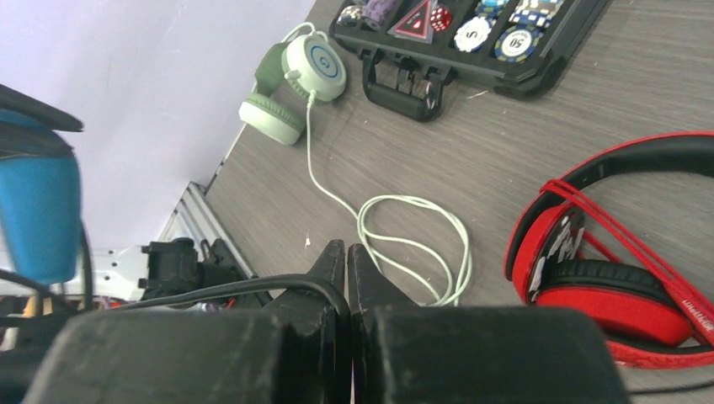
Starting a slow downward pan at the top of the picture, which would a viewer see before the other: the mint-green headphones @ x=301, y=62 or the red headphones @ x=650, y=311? the mint-green headphones
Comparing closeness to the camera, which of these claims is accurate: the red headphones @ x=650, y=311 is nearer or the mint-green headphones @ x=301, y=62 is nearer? the red headphones is nearer
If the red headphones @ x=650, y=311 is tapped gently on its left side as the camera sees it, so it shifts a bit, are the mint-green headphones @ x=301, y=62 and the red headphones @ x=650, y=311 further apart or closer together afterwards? further apart
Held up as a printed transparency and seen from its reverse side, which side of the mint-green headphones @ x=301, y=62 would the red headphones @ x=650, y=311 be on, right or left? left
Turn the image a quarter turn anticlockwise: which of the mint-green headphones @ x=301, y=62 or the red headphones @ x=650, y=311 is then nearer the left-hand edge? the mint-green headphones
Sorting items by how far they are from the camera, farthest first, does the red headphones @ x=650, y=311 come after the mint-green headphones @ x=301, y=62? yes
